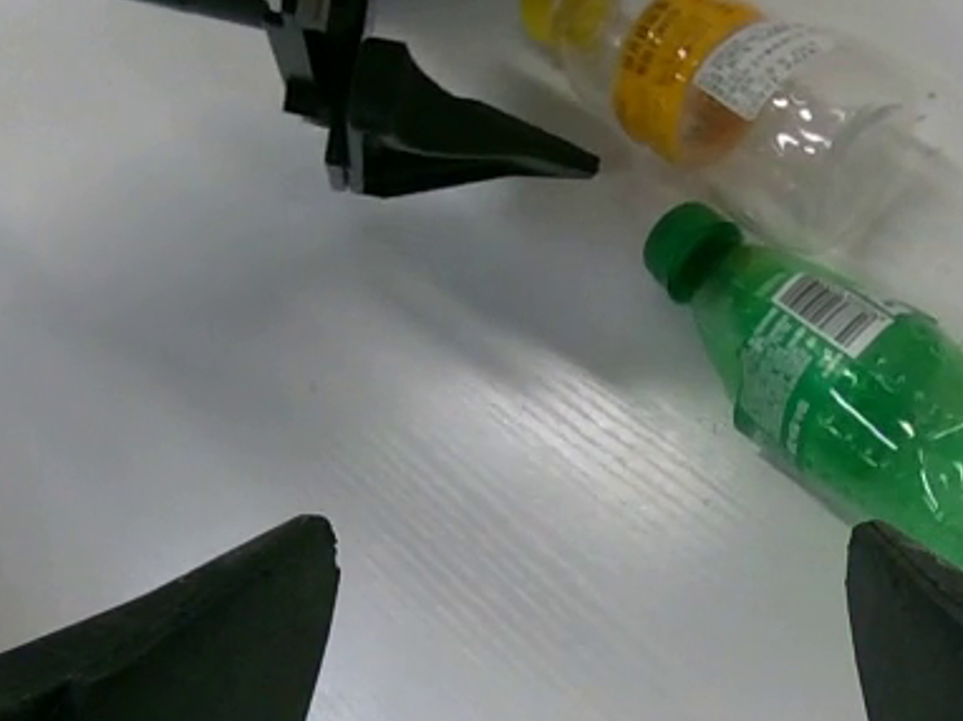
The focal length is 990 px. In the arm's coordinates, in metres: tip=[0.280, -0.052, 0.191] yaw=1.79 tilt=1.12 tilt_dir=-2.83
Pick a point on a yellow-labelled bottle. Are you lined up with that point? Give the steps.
Yellow-labelled bottle: at (785, 119)
Going straight down, the gripper lands at: (721, 605)
Gap right in the image ~ 0.029 m
Gap up in the image ~ 0.138 m
Image right, in the arm's axes = (cos(yaw), sin(yaw)) = (cos(1.79), sin(1.79)) = (-0.217, 0.976)
Image up, in the arm's axes = (-sin(yaw), cos(yaw)) = (-0.976, -0.217)
Move = gap right * image right + gap up * image up = 0.029 * (-0.217, 0.976) + 0.138 * (-0.976, -0.217) = (-0.141, -0.002) m
Goal = tip + move = (0.280, -0.052) + (-0.141, -0.002) = (0.139, -0.054) m
Length of the move = sqrt((-0.141)**2 + (-0.002)**2) = 0.141 m
Lined up (within 0.02 m)? 0.141 >= 0.02, so no
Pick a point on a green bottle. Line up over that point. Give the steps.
Green bottle: at (850, 386)
Going straight down, the gripper lands at: (721, 605)
Gap right in the image ~ 0.043 m
Gap up in the image ~ 0.055 m
Image right, in the arm's axes = (cos(yaw), sin(yaw)) = (cos(1.79), sin(1.79)) = (-0.217, 0.976)
Image up, in the arm's axes = (-sin(yaw), cos(yaw)) = (-0.976, -0.217)
Move = gap right * image right + gap up * image up = 0.043 * (-0.217, 0.976) + 0.055 * (-0.976, -0.217) = (-0.063, 0.030) m
Goal = tip + move = (0.280, -0.052) + (-0.063, 0.030) = (0.217, -0.022) m
Length of the move = sqrt((-0.063)**2 + 0.030**2) = 0.070 m
Lined up before moving (within 0.02 m)? 0.070 >= 0.02, so no
